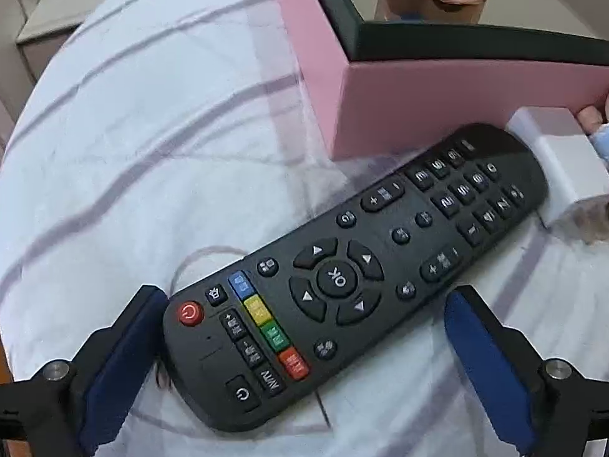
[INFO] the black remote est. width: 0.040 m.
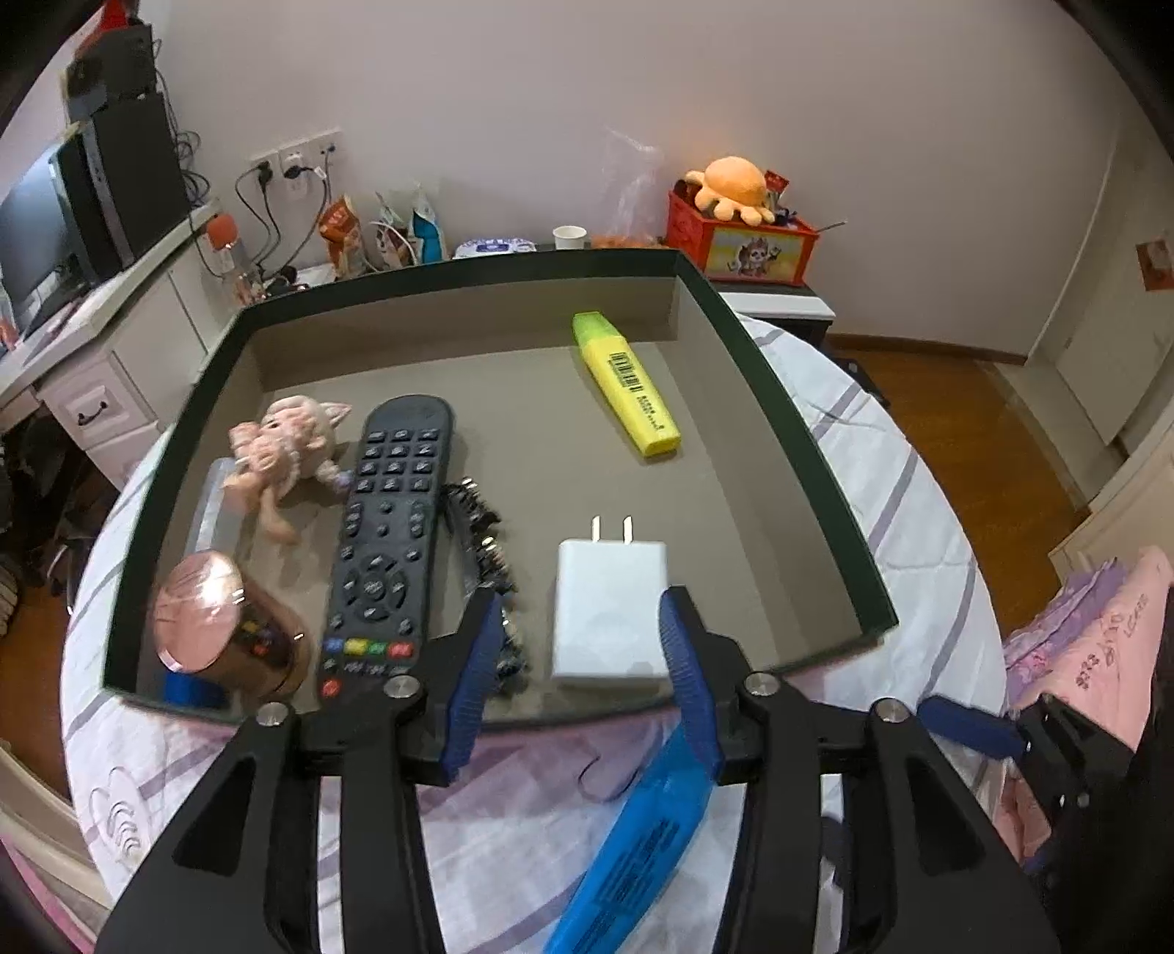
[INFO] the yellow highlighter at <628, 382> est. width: 0.026 m.
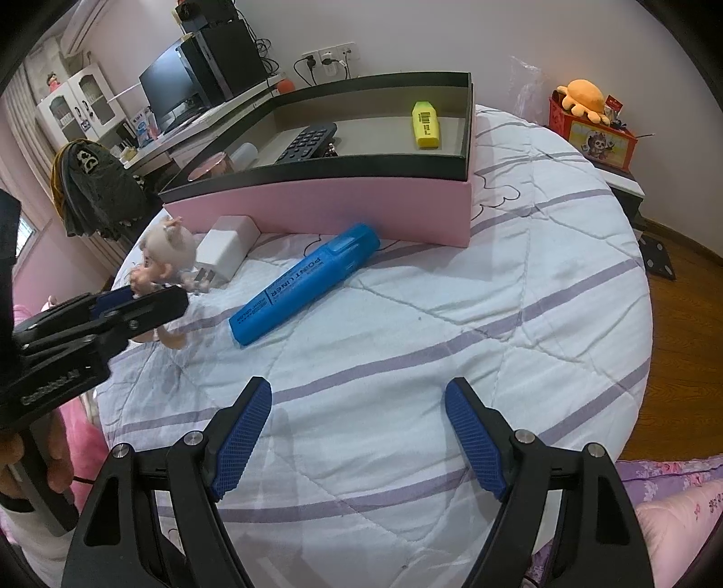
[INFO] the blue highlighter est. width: 0.024 m.
